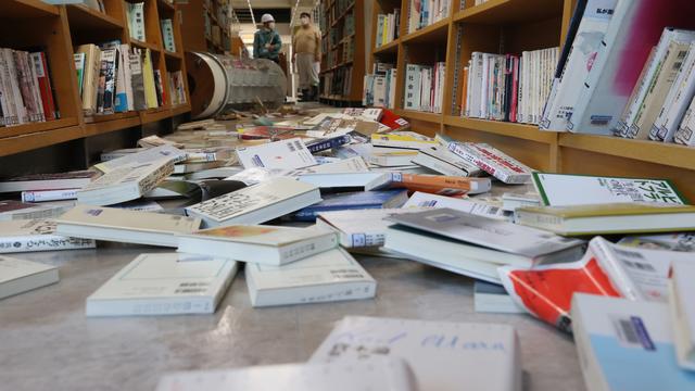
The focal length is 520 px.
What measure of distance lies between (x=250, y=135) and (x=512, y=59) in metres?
1.33

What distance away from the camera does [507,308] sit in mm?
684

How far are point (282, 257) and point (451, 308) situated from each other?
254 millimetres

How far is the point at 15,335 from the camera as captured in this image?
0.64m

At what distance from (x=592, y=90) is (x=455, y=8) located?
1.25 metres

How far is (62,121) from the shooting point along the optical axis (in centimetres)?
175

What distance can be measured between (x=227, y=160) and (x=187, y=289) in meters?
1.22

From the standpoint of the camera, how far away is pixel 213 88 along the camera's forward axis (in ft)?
15.5

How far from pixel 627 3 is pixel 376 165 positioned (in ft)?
2.58

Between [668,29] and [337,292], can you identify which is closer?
[337,292]

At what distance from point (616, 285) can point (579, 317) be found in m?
0.13

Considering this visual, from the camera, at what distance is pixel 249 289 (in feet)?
2.47

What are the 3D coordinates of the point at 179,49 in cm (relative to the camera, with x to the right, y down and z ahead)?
(-134, -116, 414)

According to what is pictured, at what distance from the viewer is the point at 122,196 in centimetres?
121

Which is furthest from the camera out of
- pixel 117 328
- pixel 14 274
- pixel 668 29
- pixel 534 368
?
pixel 668 29

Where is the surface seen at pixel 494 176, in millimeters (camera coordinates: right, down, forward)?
(430, -56, 1522)

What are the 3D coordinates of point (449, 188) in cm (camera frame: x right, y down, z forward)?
(25, -2, 130)

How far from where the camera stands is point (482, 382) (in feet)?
1.50

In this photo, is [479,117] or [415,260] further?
[479,117]

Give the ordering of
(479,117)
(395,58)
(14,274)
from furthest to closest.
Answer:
(395,58) > (479,117) > (14,274)

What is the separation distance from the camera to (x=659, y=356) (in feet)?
1.52

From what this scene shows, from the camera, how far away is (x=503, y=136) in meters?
2.02

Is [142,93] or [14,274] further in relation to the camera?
[142,93]
